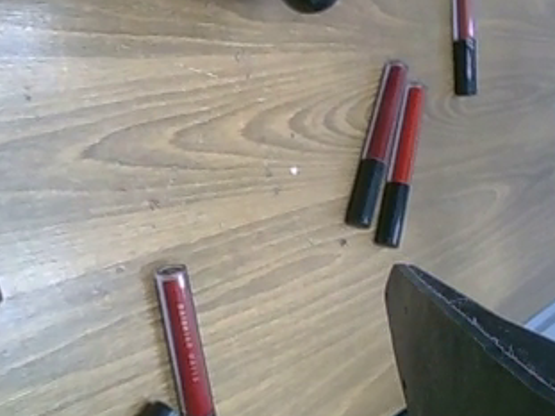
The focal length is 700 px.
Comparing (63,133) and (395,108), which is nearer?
(63,133)

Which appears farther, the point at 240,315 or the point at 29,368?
the point at 240,315

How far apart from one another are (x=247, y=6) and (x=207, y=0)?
2.6 centimetres

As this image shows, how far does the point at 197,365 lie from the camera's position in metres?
0.29

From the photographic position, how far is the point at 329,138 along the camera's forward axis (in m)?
0.38

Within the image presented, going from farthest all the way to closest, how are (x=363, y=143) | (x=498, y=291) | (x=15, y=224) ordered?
(x=498, y=291) → (x=363, y=143) → (x=15, y=224)

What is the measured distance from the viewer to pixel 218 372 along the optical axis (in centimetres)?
31.9

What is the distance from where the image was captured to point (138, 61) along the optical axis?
27.6 cm

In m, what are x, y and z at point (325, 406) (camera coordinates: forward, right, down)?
(0.388, 0.026, 0.108)

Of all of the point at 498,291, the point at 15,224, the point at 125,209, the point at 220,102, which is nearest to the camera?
the point at 15,224

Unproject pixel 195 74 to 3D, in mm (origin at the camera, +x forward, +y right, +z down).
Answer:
(301, -36, -58)

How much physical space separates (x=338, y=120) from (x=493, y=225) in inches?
8.81

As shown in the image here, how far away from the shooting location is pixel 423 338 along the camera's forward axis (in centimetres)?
12.8

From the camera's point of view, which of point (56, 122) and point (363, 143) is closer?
point (56, 122)

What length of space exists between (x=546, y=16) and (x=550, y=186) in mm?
151

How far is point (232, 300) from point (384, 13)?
204 mm

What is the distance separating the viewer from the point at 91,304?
10.37 inches

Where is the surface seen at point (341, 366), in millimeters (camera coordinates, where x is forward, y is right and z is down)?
(399, 35, 89)

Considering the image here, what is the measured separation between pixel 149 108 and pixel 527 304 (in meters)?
0.45

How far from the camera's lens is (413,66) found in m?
0.45

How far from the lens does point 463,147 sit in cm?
50.9

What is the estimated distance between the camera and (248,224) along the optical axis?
1.091ft

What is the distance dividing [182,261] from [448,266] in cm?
25.5
